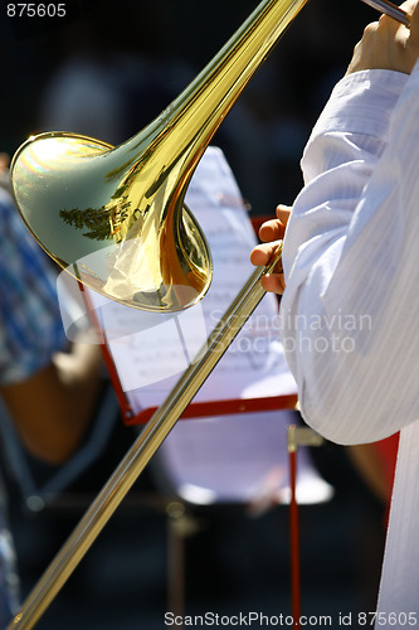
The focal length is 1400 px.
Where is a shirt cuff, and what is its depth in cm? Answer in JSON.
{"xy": [361, 103], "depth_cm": 130.6}
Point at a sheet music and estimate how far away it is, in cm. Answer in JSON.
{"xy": [190, 329], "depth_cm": 163.3}
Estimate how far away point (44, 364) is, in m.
2.17
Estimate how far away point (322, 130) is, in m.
1.32
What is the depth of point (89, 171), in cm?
148.2
